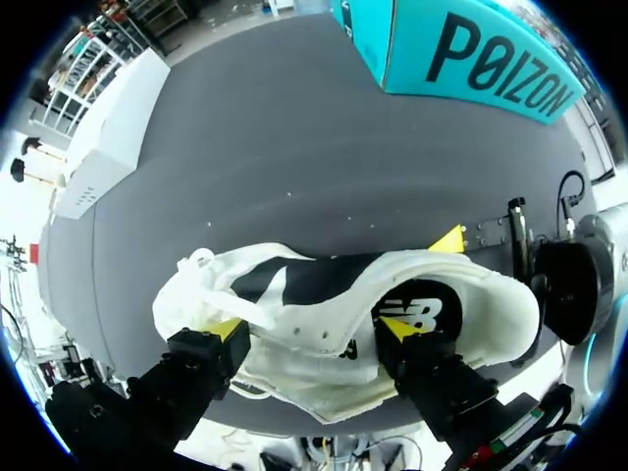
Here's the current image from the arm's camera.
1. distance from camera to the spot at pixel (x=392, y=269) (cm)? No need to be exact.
10
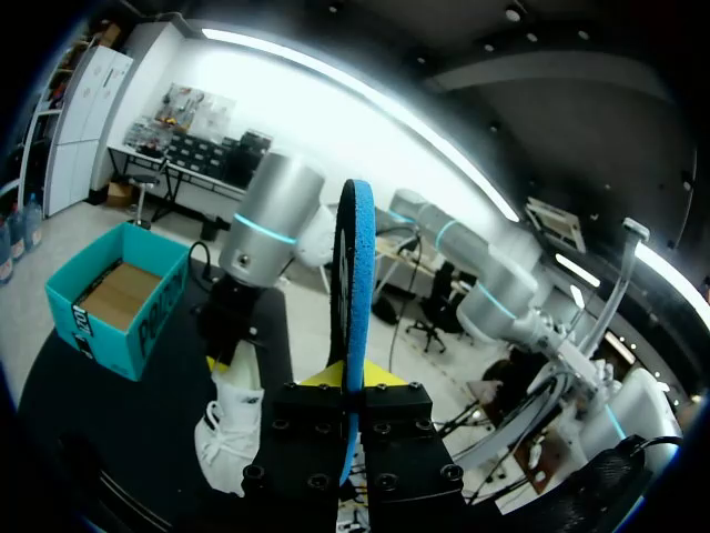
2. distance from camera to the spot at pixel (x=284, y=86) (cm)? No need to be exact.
220
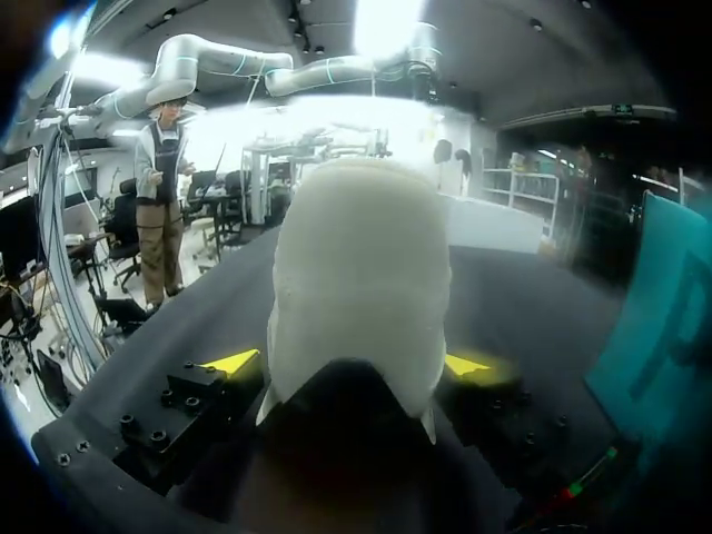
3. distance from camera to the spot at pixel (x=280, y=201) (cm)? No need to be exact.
364
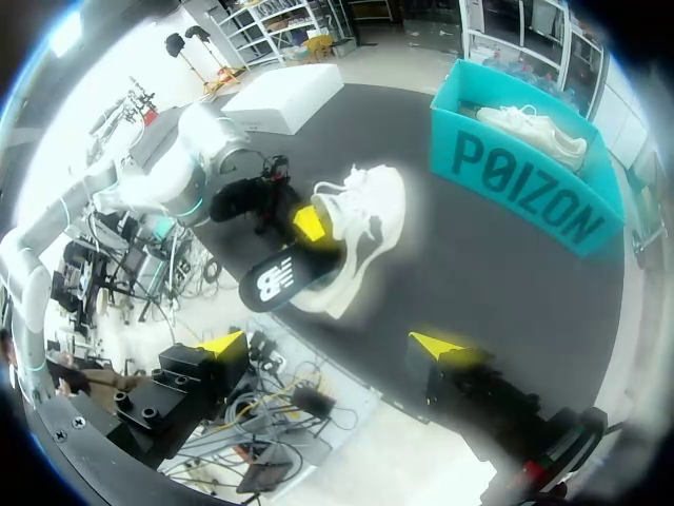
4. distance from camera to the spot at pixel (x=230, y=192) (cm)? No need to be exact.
25
